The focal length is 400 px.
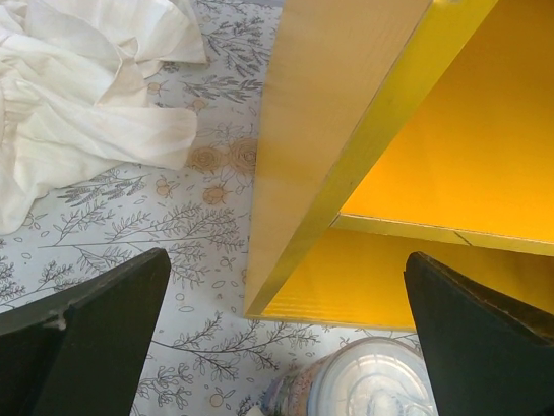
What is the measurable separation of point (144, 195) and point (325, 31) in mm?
233

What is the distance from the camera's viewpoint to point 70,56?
1.064 feet

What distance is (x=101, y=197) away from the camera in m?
0.336

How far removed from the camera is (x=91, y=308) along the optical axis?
9.8cm

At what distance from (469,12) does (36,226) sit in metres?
0.332

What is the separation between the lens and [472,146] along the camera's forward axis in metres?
0.186

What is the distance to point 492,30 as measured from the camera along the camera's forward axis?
0.239m

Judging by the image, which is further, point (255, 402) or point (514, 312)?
point (255, 402)

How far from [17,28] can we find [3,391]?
337 mm

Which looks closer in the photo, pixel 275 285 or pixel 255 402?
pixel 275 285

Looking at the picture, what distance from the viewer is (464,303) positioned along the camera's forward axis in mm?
98

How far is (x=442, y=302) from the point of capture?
0.367 feet

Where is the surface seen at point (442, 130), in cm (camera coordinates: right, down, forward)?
(8.0, -3.7, 18.7)

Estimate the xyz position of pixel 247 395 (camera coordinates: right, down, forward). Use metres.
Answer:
(-0.022, 0.137, 0.288)

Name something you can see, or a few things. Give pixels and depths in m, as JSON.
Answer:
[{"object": "white-lidded can", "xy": [376, 405], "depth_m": 0.166}]

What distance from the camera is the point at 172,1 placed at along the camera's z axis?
429 mm

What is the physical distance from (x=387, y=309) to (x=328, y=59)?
0.238m

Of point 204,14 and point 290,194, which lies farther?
point 204,14
